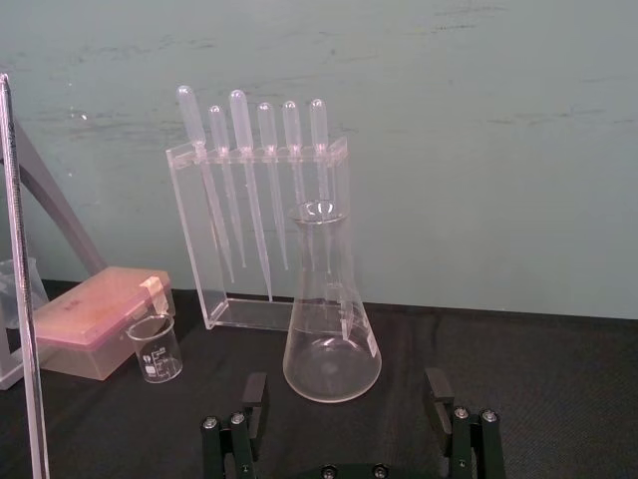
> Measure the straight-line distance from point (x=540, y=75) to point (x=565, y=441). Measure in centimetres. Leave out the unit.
46.4
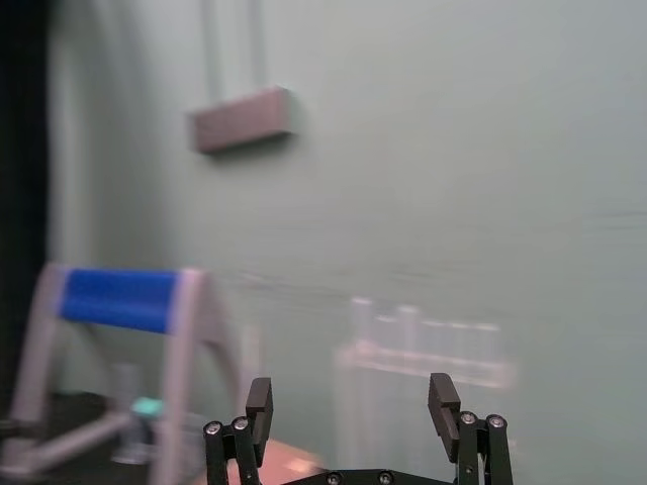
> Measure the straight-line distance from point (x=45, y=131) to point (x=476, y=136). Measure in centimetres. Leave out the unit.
115.0
